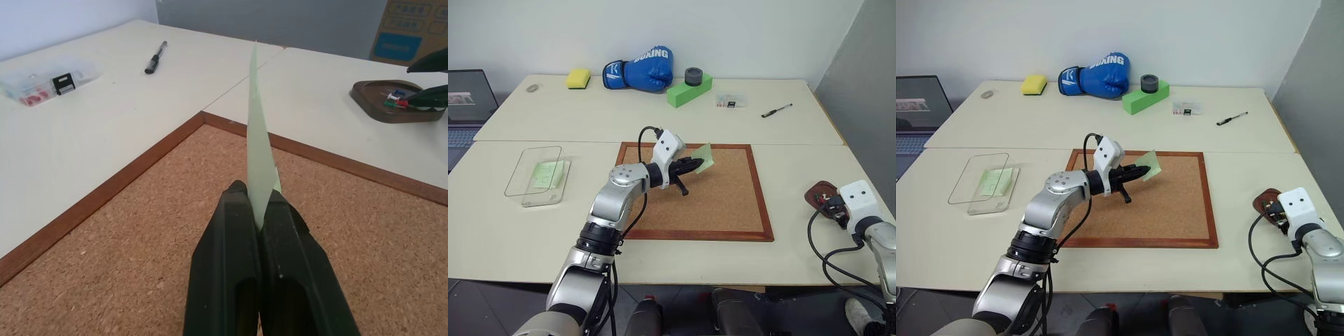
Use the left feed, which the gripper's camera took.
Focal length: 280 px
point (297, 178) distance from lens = 22.9 cm
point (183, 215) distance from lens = 20.0 cm
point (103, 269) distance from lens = 16.8 cm
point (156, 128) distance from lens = 29.8 cm
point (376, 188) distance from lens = 21.9 cm
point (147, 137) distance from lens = 28.6 cm
